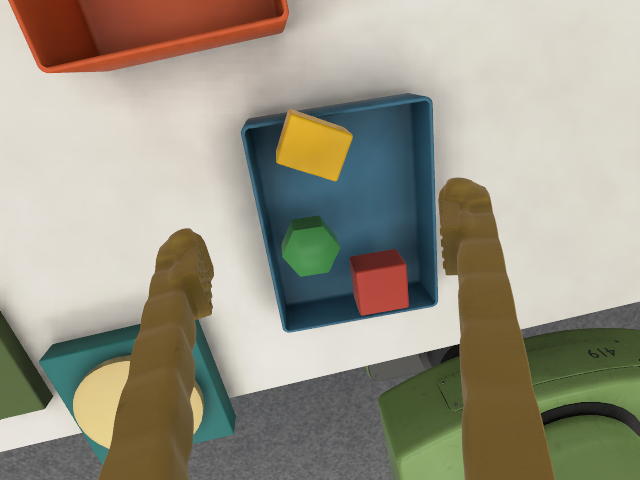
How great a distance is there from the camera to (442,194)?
157 millimetres

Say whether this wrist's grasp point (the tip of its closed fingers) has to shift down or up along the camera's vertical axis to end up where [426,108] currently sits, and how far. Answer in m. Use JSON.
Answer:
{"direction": "up", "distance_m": 0.093}

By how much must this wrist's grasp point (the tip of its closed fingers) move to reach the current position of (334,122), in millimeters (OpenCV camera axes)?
(11, -92, 161)

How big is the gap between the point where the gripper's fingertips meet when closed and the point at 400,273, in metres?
0.155

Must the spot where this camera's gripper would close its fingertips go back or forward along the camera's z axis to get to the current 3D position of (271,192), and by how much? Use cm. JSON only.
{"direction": "forward", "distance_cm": 17.8}

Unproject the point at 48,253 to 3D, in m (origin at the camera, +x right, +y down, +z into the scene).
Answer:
(-0.236, 0.012, 0.355)

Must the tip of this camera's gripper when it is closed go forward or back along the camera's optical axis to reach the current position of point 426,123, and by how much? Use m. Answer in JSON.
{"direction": "forward", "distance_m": 0.134}

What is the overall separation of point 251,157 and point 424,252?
0.175 metres

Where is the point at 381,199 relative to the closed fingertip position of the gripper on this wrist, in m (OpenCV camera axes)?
(0.054, -0.032, 0.191)

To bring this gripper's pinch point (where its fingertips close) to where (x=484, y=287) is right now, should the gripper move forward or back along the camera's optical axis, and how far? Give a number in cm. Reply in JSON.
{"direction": "back", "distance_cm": 7.4}

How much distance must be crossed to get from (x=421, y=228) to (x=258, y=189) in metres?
0.149

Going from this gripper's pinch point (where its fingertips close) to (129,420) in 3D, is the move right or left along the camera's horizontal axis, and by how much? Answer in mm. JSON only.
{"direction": "left", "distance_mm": 39}

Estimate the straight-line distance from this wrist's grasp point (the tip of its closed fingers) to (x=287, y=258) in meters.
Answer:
0.132

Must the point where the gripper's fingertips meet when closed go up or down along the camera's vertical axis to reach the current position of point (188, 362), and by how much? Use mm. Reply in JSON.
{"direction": "down", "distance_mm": 37}

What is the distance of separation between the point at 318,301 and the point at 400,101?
0.649ft

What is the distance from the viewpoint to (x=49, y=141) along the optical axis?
32.0 cm

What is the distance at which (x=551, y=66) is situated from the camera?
0.338 metres

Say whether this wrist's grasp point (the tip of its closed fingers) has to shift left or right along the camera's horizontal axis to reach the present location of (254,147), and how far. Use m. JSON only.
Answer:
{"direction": "left", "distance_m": 0.054}

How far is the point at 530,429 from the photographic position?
0.063 m

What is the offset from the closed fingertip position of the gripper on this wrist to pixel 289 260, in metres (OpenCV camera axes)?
(-0.023, 0.019, 0.129)
